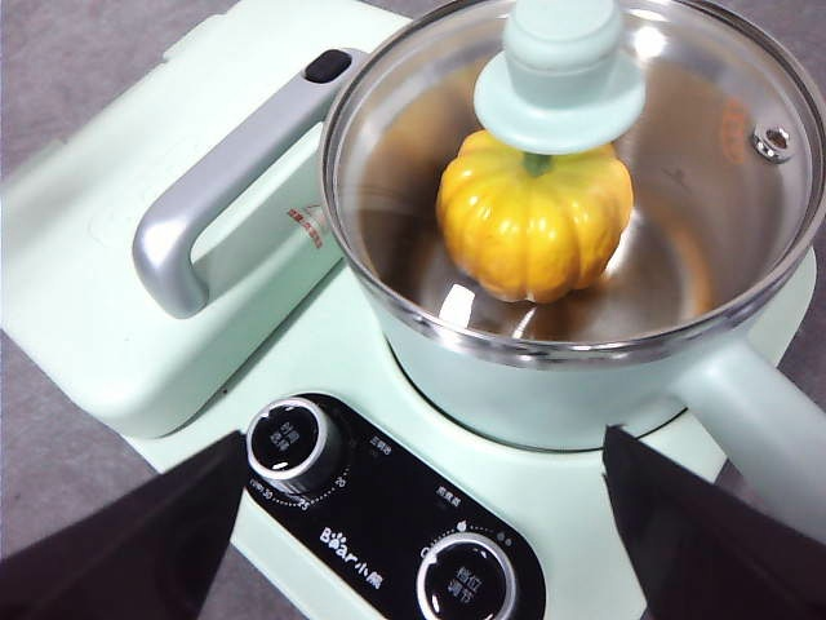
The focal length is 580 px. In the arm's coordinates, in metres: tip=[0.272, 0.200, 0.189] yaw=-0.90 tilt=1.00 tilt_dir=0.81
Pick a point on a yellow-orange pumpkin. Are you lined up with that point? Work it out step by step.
Yellow-orange pumpkin: at (536, 213)
Going straight down, the gripper lands at: (478, 547)
Offset right in the picture ≈ 0.033 m
Offset up in the picture ≈ 0.112 m
Picture right, in the arm's axes = (cos(yaw), sin(yaw)) = (cos(-0.90), sin(-0.90)) = (0.622, -0.783)
Picture up, in the arm's axes = (-sin(yaw), cos(yaw)) = (0.783, 0.622)
Move = offset right × picture right + offset up × picture up = 0.033 × (0.622, -0.783) + 0.112 × (0.783, 0.622) = (0.108, 0.044) m
Target = tip + move = (0.272, 0.200) + (0.108, 0.044) = (0.380, 0.244) m
Distance to move = √(0.108² + 0.044²) = 0.117 m
Lined up (within 0.02 m)? 0.117 ≥ 0.02, so no
